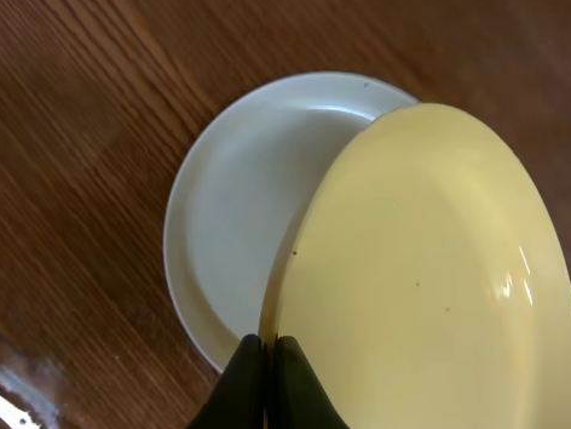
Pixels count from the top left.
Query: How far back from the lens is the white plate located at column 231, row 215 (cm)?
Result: Estimated at 22.0 centimeters.
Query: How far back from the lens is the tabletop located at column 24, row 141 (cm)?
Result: Estimated at 20.3 centimeters.
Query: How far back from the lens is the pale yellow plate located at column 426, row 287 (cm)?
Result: Estimated at 15.3 centimeters.
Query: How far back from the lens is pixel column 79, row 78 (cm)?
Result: Estimated at 20.9 centimeters.
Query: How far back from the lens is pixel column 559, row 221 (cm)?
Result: Estimated at 27.3 centimeters.
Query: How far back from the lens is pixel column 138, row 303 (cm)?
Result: Estimated at 21.3 centimeters.
